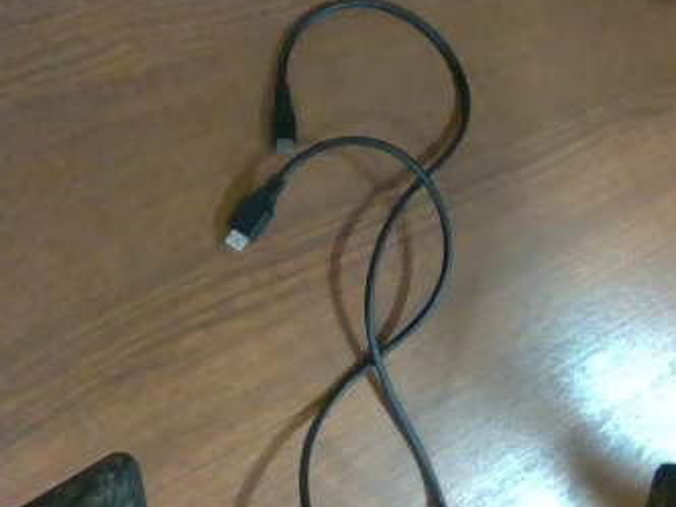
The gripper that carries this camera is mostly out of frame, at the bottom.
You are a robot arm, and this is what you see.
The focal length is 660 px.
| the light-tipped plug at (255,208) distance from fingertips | 13.2 in. |
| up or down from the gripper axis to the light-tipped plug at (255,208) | Down. |
